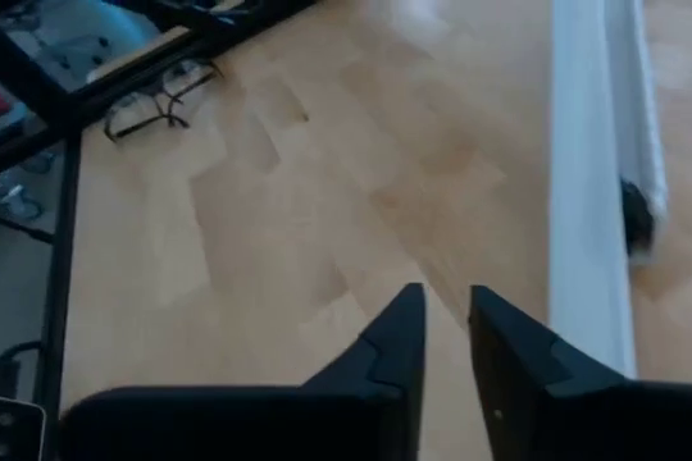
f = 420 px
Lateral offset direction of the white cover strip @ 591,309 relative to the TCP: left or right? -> Going by the photo, right.
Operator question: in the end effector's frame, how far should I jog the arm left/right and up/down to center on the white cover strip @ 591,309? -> Move 63 mm right and 29 mm down.
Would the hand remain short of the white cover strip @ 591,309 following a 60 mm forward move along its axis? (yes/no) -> no
